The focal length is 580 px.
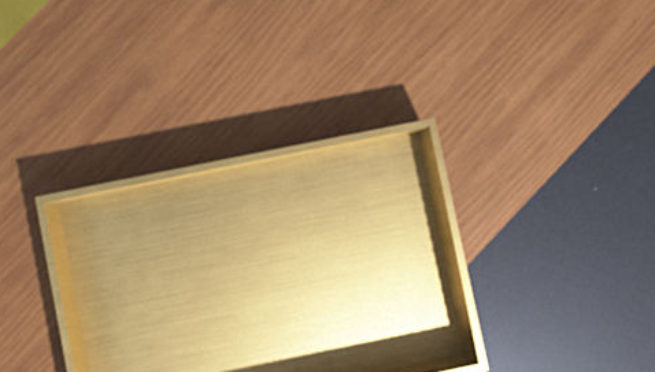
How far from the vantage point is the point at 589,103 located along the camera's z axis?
45.9 centimetres

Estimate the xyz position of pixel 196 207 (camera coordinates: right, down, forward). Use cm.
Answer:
(-9.6, 1.6, 41.7)

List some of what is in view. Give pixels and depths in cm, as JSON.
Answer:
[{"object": "tray", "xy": [259, 286], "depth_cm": 42.1}]

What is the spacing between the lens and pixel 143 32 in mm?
419

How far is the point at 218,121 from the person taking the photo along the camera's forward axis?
0.424 meters

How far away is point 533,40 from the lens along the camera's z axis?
1.494 ft

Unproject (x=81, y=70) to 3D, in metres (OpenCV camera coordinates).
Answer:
(-0.181, -0.085, 0.413)

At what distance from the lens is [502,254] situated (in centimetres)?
44.8

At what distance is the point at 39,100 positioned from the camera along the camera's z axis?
0.408 metres

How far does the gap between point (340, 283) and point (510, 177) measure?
14.9 centimetres

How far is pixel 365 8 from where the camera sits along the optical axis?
1.445 feet

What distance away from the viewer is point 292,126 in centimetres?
43.1
